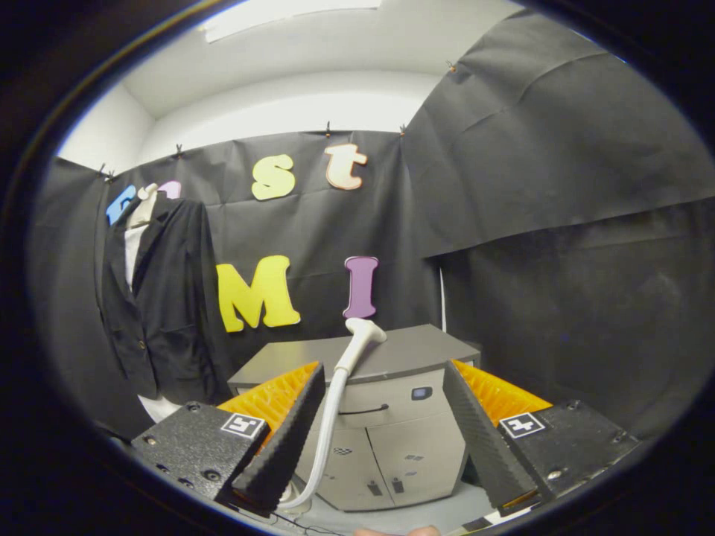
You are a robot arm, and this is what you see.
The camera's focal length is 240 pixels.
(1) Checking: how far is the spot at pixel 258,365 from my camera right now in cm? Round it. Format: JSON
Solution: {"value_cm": 49}
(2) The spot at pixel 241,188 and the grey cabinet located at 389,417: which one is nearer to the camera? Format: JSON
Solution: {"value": "grey cabinet located at 389,417"}
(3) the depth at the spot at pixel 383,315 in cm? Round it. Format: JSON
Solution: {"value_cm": 104}
